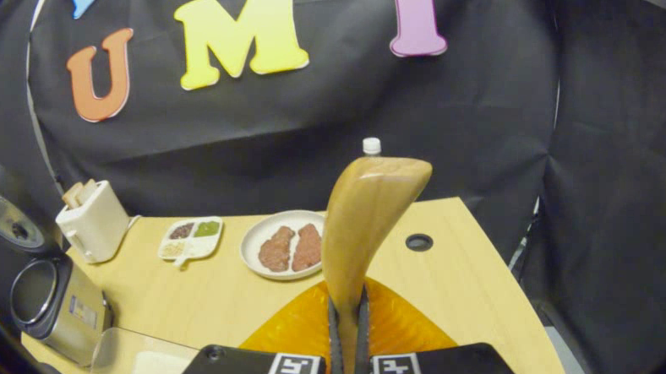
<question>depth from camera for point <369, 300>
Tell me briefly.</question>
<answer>117 mm.</answer>
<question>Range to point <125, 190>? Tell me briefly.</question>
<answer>Maybe 710 mm.</answer>
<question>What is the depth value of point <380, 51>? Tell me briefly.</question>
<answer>About 609 mm.</answer>
